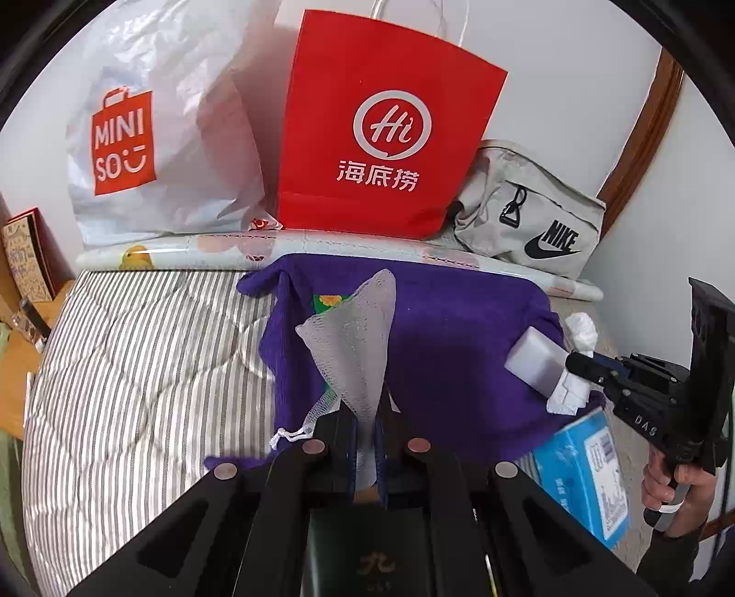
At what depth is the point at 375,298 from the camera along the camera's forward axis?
12.8cm

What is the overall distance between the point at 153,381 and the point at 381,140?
0.327 m

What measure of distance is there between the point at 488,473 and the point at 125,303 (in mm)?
333

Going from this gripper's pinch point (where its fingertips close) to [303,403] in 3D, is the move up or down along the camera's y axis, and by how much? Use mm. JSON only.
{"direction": "down", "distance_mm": 28}

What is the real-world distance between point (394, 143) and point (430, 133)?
4.3 cm

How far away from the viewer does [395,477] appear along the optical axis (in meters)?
0.068

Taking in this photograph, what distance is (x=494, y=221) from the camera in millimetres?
357

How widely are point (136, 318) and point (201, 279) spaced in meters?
0.085

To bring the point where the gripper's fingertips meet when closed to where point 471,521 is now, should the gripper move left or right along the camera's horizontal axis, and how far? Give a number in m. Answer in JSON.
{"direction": "right", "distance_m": 0.024}

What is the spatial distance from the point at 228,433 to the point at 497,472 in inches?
7.69

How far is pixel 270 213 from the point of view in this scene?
332 mm

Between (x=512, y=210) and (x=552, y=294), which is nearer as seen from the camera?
(x=512, y=210)

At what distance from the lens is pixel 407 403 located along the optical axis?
0.235 meters

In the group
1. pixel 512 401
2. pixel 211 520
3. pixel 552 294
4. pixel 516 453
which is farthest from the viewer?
pixel 552 294

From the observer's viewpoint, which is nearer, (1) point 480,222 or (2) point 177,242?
(2) point 177,242

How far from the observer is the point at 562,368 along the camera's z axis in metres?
0.244

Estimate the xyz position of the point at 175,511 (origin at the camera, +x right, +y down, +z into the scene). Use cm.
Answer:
(-4.6, 4.7, 4.6)

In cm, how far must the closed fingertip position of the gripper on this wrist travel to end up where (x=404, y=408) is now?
11.5

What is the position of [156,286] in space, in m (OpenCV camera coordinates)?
(-0.223, -0.035, 0.244)

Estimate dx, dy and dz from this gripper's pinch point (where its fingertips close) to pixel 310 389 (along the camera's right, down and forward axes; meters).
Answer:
(-0.042, 0.021, 0.086)

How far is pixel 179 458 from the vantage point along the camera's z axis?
0.164 metres

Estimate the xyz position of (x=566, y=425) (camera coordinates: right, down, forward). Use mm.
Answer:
(191, 100, 200)

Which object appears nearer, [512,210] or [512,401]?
[512,401]

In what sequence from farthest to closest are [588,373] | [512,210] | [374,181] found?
[512,210] > [374,181] > [588,373]

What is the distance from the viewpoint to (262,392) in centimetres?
21.7

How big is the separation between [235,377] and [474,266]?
296 millimetres

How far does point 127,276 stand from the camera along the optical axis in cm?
23.7
